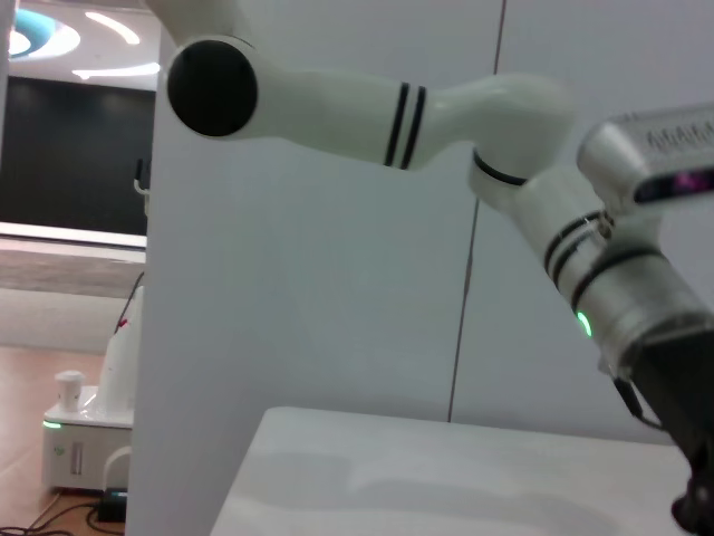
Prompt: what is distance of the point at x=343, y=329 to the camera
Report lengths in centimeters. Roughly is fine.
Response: 78 centimeters.

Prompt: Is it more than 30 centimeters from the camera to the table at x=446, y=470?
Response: Yes.

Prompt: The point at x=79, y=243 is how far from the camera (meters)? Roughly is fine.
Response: 3.96 meters.

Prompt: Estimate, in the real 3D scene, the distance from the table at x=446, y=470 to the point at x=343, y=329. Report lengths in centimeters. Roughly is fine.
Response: 21 centimeters.

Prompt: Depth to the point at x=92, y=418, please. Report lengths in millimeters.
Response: 1829 millimeters.

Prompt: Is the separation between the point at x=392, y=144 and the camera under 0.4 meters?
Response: No.

